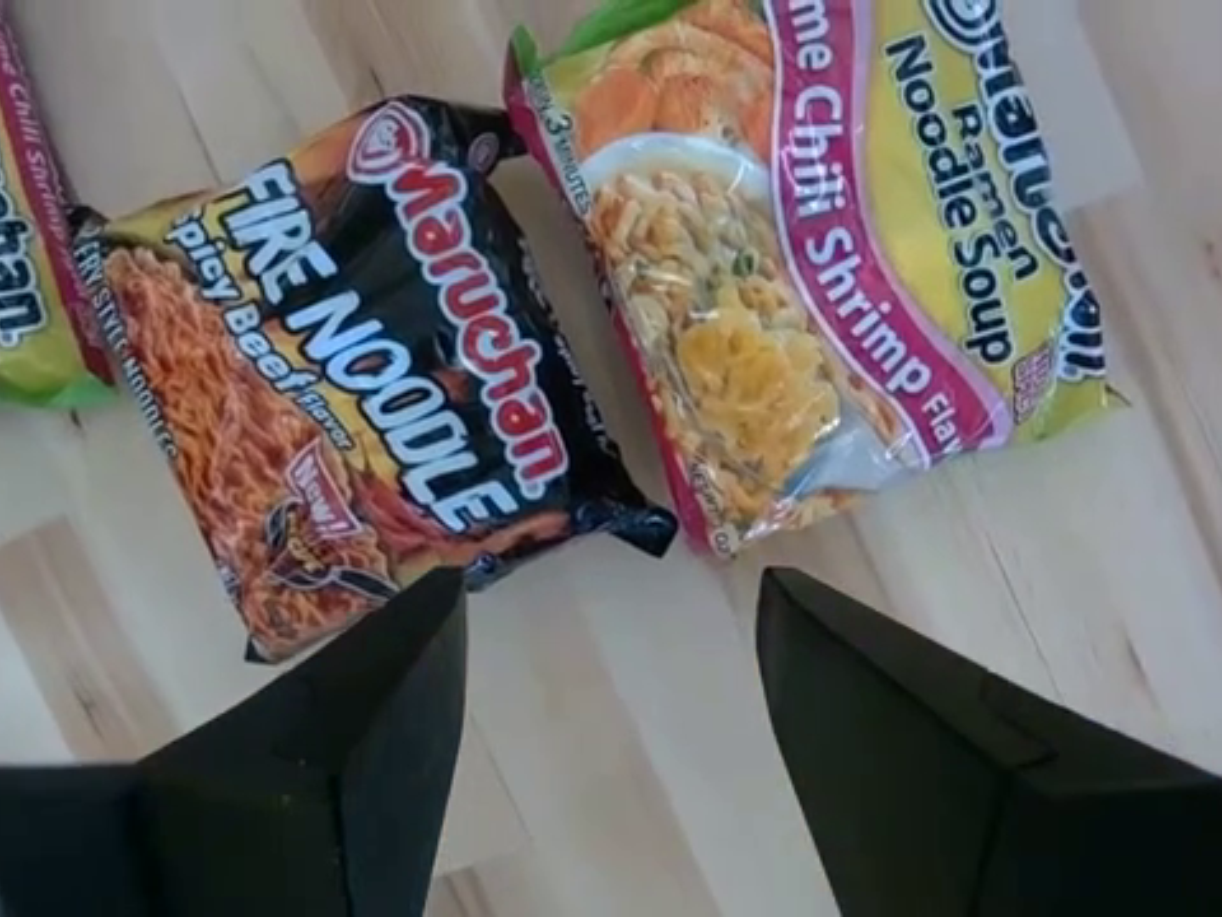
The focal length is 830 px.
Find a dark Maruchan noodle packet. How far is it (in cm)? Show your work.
Location: (329, 322)
Opposite edges: (176, 468), (550, 315)
Size in the image = sqrt((550 - 176)**2 + (468 - 315)**2) = 404 px
True size ~ 9.9 cm
Distance from the camera = focal length * true size / size in the image = 830 * 9.9 / 404 = 20.3 cm
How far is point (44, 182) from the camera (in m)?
0.232
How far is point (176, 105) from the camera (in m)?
0.238
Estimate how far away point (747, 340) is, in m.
0.178
